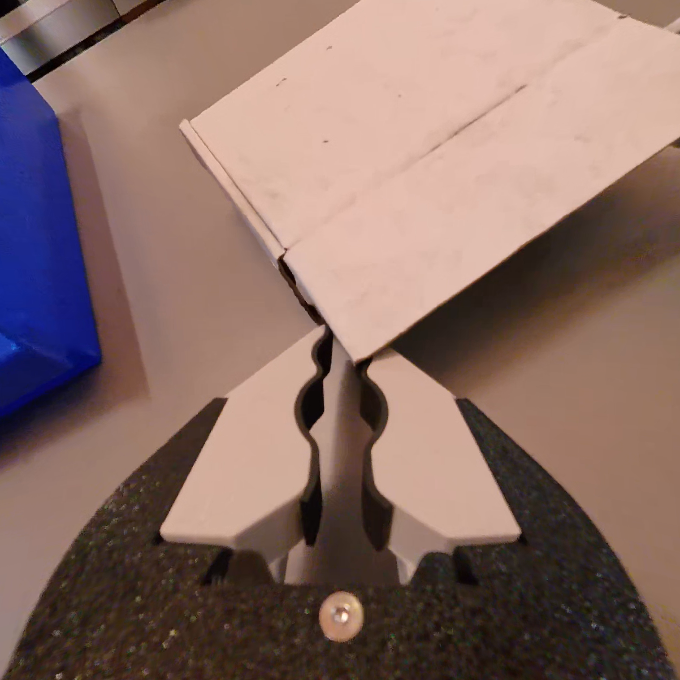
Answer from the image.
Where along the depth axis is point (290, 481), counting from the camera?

72 mm

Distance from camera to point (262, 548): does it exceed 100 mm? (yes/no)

no

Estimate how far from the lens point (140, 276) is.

225 mm

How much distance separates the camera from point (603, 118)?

121 mm

